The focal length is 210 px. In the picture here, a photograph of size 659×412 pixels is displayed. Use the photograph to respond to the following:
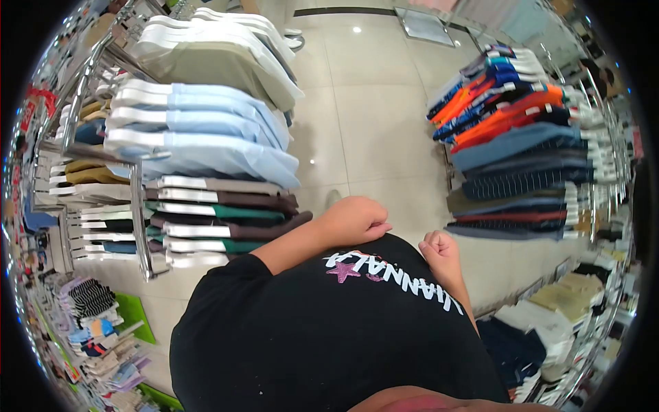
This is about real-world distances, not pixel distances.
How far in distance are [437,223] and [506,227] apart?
827mm

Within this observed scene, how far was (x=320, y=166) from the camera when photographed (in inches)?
60.15

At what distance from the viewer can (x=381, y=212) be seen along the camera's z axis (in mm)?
364

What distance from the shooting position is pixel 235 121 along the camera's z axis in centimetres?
32.8

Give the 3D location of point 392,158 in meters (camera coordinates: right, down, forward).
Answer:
(0.495, -0.400, 1.499)

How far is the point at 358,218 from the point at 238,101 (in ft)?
1.007

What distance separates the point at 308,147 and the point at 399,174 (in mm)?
720

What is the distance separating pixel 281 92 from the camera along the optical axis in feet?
1.625

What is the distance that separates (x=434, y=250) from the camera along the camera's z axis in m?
0.350

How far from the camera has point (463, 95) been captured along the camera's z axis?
844 millimetres

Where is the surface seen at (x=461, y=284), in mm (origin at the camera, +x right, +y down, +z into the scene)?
(271, 144, 343)

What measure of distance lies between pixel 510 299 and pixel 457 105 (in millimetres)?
2381

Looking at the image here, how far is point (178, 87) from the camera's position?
10.36 inches

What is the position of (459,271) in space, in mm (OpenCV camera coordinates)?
(259, 117, 342)

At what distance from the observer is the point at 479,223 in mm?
852

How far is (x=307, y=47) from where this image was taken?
159.2 cm
